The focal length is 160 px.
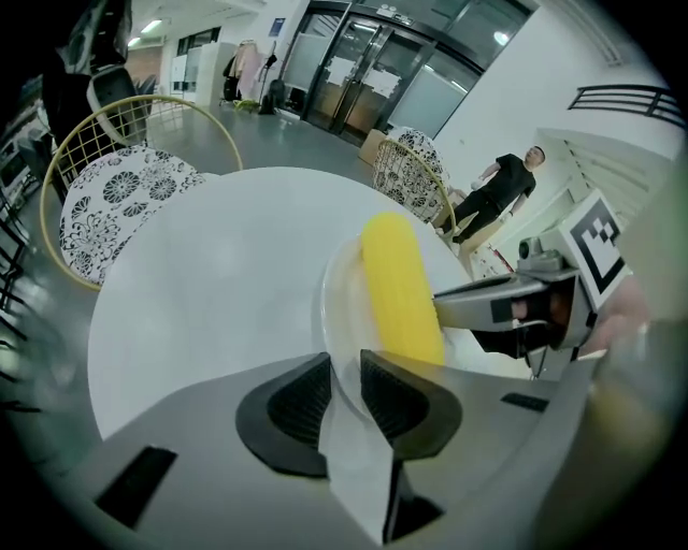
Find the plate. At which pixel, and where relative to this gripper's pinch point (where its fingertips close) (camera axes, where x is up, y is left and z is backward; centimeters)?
(338, 285), offset (4.3, 1.5, -3.5)

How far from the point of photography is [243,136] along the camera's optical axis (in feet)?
5.293

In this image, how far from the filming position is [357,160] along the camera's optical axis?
237.4 cm

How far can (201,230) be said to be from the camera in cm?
11.7

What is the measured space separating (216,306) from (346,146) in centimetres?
341.1

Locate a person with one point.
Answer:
(506,184)

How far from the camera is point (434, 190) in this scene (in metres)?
0.473

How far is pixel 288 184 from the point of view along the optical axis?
0.195 m

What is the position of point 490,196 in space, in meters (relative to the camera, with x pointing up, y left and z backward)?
(0.856, -1.578, -1.330)

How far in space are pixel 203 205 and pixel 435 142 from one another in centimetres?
333.3

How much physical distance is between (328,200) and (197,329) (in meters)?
0.205

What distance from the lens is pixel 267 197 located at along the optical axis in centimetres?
16.9

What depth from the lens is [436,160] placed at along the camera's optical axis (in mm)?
406

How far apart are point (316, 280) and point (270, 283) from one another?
4.0 cm

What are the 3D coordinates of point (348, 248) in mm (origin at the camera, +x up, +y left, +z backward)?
(26, -3, -161)

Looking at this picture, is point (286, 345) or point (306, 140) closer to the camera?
point (286, 345)

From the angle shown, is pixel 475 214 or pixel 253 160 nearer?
pixel 253 160

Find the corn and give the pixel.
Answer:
(398, 285)

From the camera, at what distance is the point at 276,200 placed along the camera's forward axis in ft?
0.566

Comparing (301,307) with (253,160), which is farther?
(253,160)
